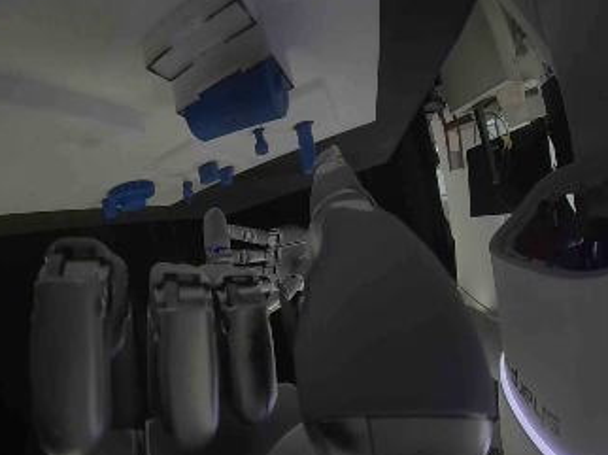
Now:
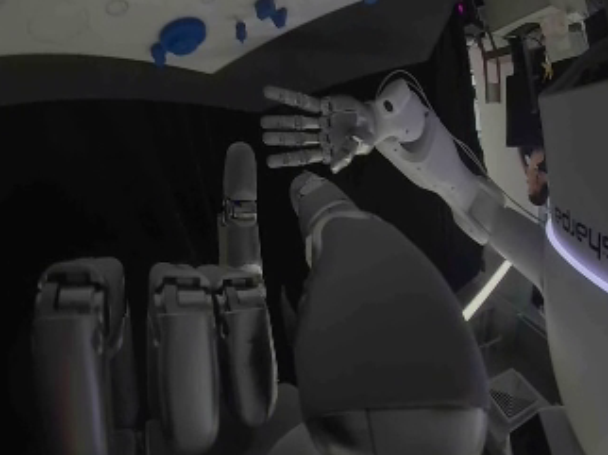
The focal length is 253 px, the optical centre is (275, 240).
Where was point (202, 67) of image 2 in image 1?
[158, 204]
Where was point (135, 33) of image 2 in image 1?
[83, 196]
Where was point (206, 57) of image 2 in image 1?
[160, 199]
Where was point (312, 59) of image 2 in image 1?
[269, 183]
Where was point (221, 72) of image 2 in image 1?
[179, 204]
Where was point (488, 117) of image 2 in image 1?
[452, 184]
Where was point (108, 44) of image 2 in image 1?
[59, 204]
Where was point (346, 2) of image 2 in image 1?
[292, 150]
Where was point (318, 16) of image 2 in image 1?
[267, 161]
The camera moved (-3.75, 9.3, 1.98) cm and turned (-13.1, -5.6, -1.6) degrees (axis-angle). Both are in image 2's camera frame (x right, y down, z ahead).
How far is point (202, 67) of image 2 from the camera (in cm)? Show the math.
In image 1: (158, 204)
Lens distortion: too large to triangulate
Depth by eye ≈ 40.1 cm
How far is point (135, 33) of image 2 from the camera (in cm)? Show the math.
In image 1: (83, 196)
Lens distortion: too large to triangulate
Depth by eye ≈ 24.0 cm
